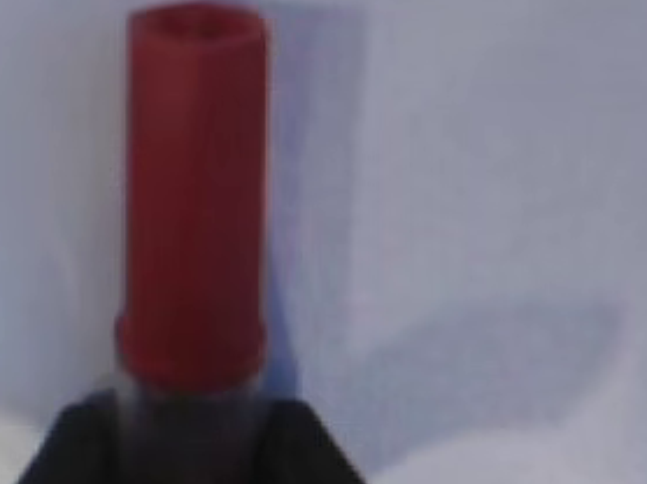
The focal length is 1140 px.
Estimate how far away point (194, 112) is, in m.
0.094
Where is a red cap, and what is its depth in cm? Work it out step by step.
Pixel: (192, 333)
Edge pixels: (190, 392), (194, 3)
Apparent size = sqrt((194 - 190)**2 + (392 - 3)**2) = 389 px
Physical size ~ 3.5 cm
Distance from the camera = focal length * physical size / apparent size = 1140 * 3.5 / 389 = 10.3 cm
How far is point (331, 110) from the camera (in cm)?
10.7
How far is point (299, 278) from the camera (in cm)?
11.5
